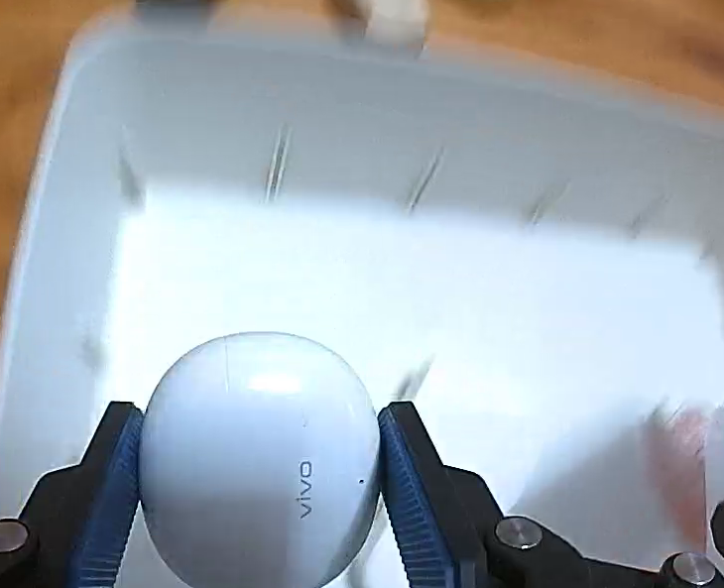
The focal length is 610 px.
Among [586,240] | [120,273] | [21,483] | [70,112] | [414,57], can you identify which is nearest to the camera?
[21,483]

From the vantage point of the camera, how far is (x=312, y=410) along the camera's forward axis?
9.6cm

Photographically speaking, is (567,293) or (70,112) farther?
(567,293)

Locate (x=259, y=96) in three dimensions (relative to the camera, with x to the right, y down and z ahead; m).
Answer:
(-0.032, -0.064, 0.189)

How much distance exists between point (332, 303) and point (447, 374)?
51mm

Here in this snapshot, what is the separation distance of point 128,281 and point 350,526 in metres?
0.14

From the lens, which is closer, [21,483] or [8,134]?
[21,483]

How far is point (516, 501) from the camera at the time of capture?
0.22 metres

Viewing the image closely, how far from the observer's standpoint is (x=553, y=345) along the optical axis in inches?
9.65

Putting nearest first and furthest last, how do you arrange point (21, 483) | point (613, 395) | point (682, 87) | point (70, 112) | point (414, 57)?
point (21, 483) < point (70, 112) < point (414, 57) < point (613, 395) < point (682, 87)

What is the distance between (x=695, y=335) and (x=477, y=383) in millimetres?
126

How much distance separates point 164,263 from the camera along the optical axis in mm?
215

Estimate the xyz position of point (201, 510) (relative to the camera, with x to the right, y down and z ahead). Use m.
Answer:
(-0.025, 0.036, 0.093)

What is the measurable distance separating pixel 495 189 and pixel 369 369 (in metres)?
0.09

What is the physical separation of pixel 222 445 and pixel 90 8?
0.835ft

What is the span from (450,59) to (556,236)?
0.370 ft

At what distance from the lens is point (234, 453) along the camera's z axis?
0.300 feet

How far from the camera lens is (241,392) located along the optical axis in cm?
9.6

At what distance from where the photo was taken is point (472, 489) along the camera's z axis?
90 millimetres

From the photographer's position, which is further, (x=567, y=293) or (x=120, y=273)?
(x=567, y=293)

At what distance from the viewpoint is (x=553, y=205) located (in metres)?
0.25

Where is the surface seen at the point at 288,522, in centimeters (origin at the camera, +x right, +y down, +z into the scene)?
(-1.1, 3.7, 9.3)

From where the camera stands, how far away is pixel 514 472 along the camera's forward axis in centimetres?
22.2
